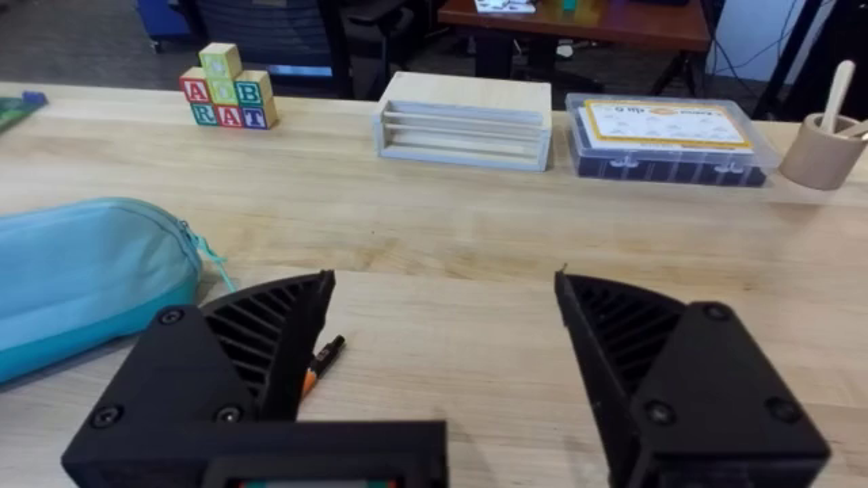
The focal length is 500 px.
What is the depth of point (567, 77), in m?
2.641
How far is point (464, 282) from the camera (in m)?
0.398
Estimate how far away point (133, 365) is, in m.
0.123
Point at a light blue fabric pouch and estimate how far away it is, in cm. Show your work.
Location: (101, 263)
Edges: (84, 202), (110, 338)
Apparent span = √((110 − 84)² + (338 − 202)²) = 138 px
Real span ≈ 9.3 cm
Depth = focal length × real span ÷ apparent span = 500 × 9.3 ÷ 138 = 33.7 cm
